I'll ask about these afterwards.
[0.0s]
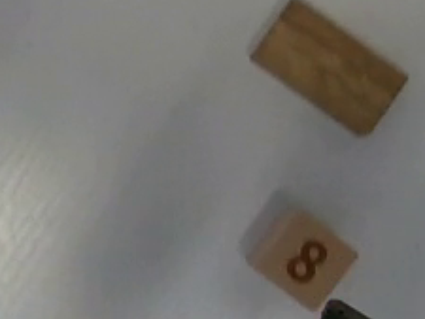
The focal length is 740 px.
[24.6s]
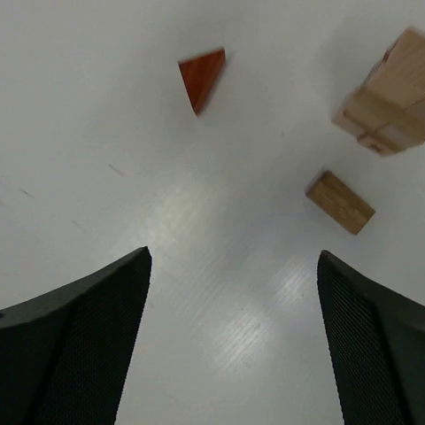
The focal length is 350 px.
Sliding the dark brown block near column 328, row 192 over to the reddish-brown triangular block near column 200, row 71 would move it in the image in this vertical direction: up.
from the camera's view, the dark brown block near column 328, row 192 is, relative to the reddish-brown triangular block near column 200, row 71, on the right.
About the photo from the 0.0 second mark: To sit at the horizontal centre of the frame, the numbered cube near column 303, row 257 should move left.
